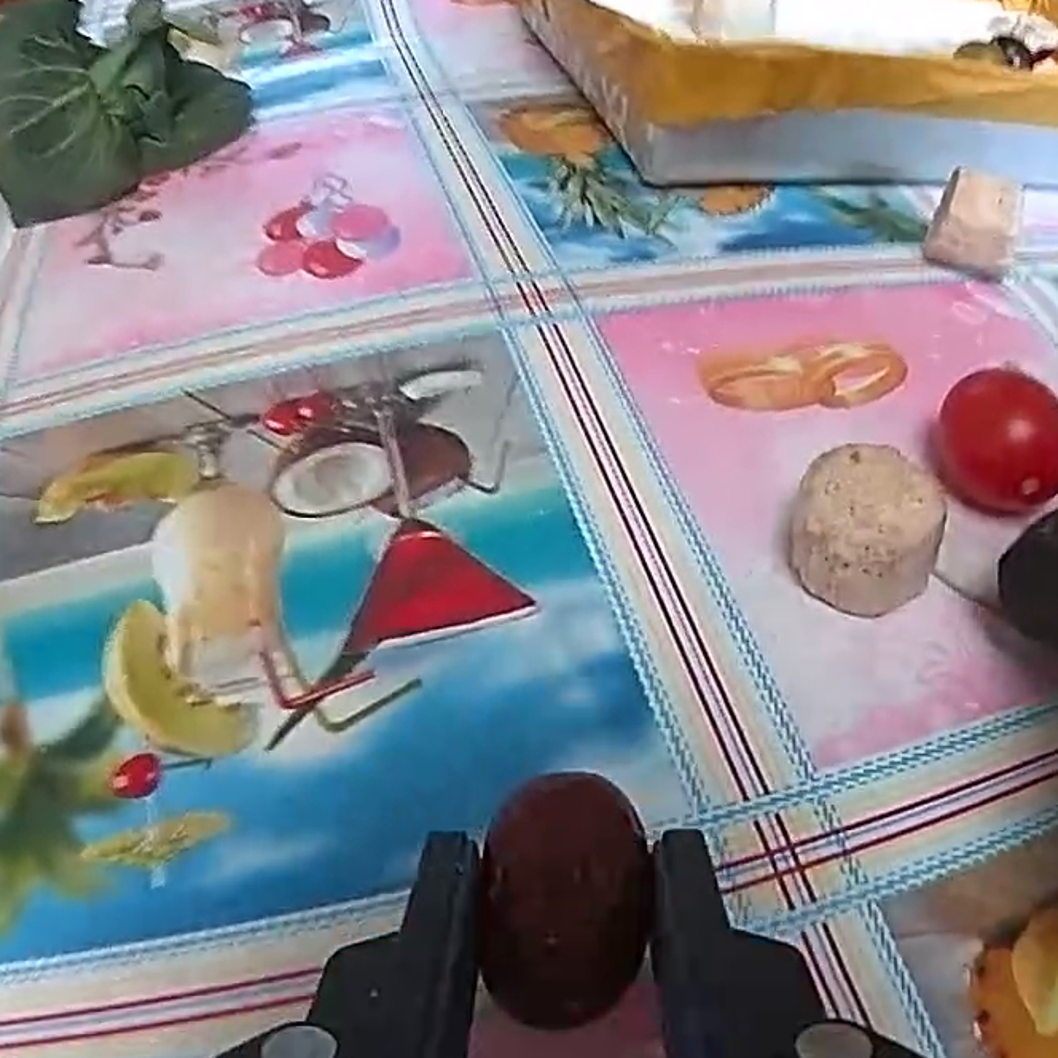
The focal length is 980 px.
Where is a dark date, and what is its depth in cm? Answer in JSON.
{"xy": [566, 856], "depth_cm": 11.5}
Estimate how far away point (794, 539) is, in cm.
18.0
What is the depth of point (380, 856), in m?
0.147
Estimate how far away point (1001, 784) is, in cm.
15.6
